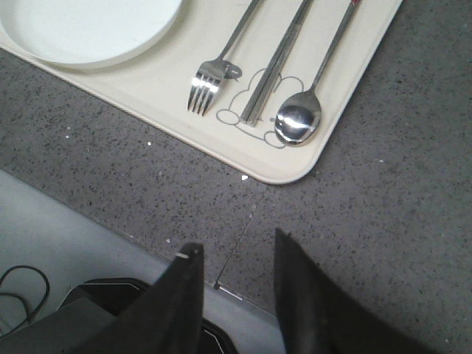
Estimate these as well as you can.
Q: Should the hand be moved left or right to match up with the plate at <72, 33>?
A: Left.
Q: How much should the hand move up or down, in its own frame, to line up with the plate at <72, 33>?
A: Up 69 mm.
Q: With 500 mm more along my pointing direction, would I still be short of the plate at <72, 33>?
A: No.
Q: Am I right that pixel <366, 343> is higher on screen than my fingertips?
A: No.
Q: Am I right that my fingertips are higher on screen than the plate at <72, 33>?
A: No.
